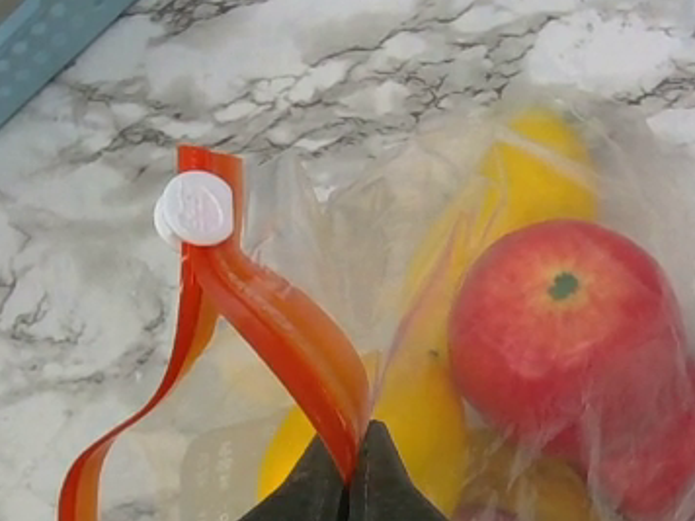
Depth of pixel (172, 494) minus depth of pixel (416, 512) (centimeters)?
31.5 centimeters
Depth of pixel (141, 457) minus depth of pixel (604, 24) (centimeters)?
6.3 centimeters
Depth of pixel (155, 344) minus depth of pixel (629, 34) (centimeters)?
6.8 centimeters
Could you work out the distance between pixel (172, 494) and pixel (604, 24) (centimeters)?
32.1 centimeters
